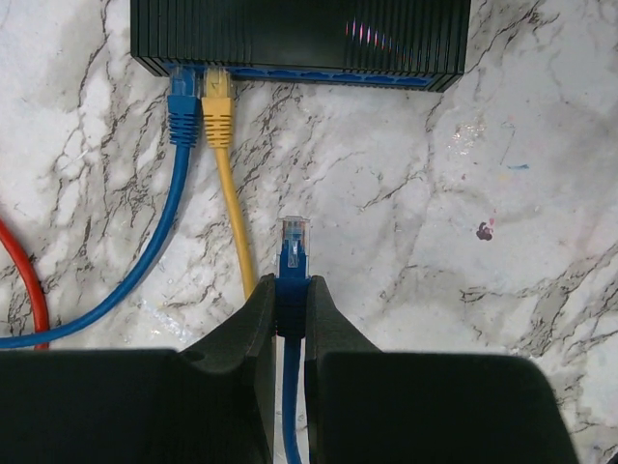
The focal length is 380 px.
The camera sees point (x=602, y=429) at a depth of 21cm.
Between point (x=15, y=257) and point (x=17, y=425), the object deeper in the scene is point (x=15, y=257).
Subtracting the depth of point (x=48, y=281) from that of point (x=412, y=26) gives -4cm.
